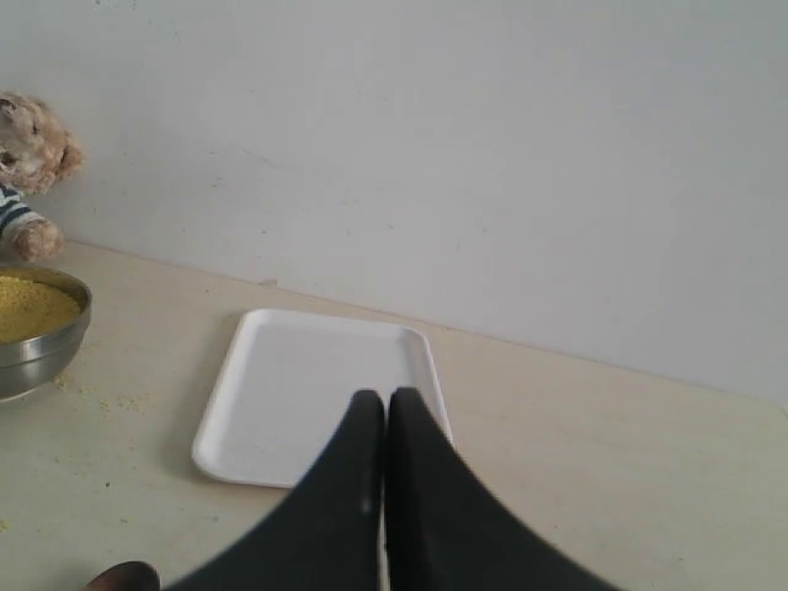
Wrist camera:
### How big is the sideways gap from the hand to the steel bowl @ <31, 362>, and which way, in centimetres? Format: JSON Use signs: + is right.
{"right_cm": -25}

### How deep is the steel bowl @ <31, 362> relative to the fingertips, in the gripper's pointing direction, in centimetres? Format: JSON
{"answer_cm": 28}

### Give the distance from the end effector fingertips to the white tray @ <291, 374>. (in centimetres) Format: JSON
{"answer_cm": 45}

